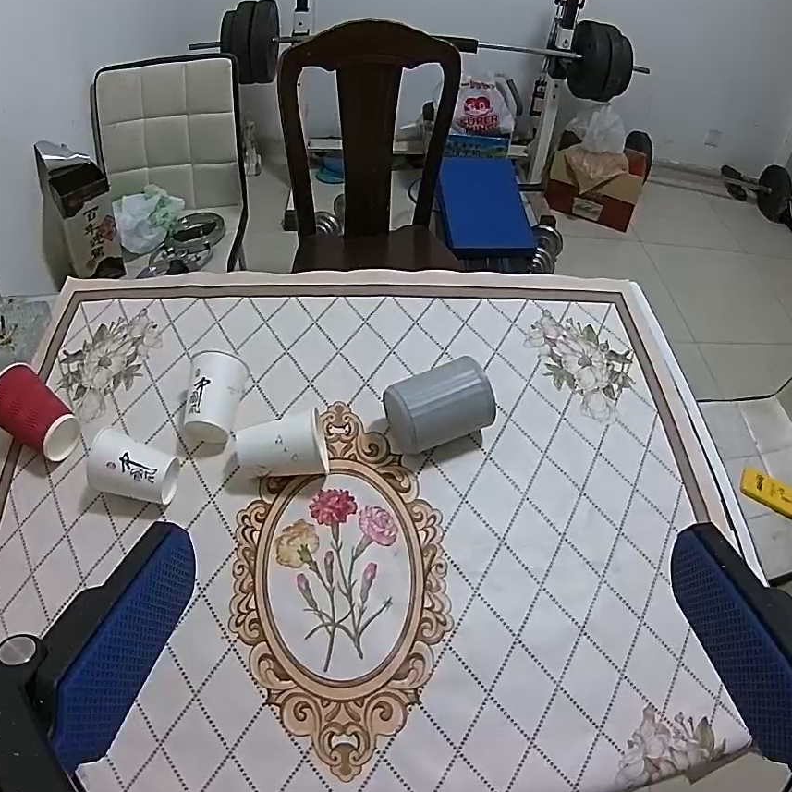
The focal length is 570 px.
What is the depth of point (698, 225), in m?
2.47
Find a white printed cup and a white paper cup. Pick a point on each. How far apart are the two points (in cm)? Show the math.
White printed cup: pixel (286, 446), depth ≈ 56.0 cm
White paper cup: pixel (218, 375), depth ≈ 60.7 cm
Gap in the image plane ≈ 11.6 cm
Depth gap = 60.7 − 56.0 = 4.7 cm
Straight-line distance = √(gap in the image plane² + depth gap²) = √(11.6² + 4.7²) = 12.5 cm
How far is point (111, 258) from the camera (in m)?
1.18
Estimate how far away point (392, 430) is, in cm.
63.9
